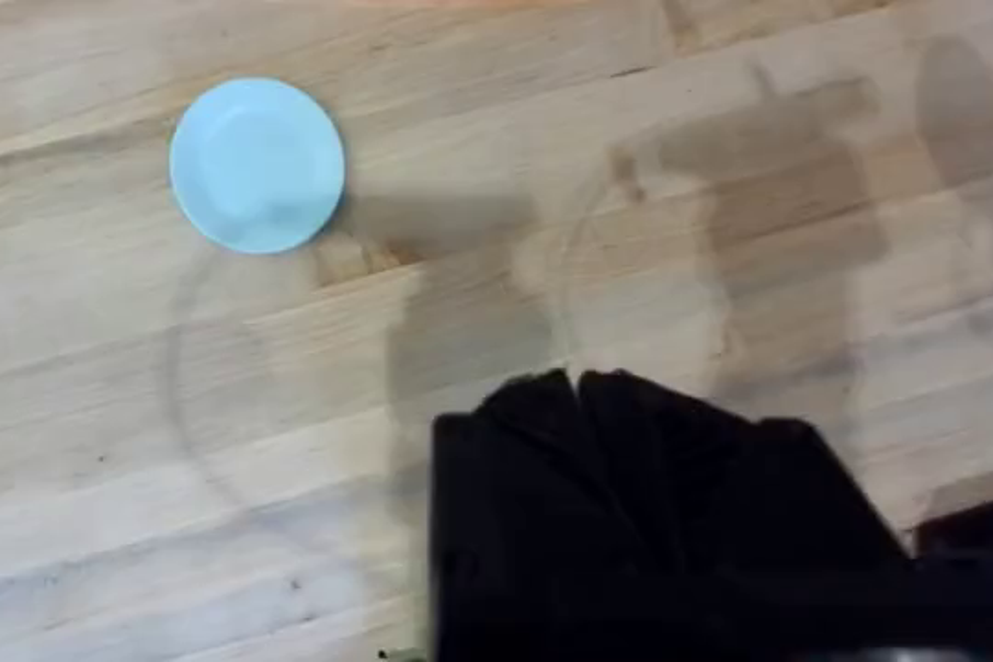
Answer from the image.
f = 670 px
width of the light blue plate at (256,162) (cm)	12
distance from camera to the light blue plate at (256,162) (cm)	45
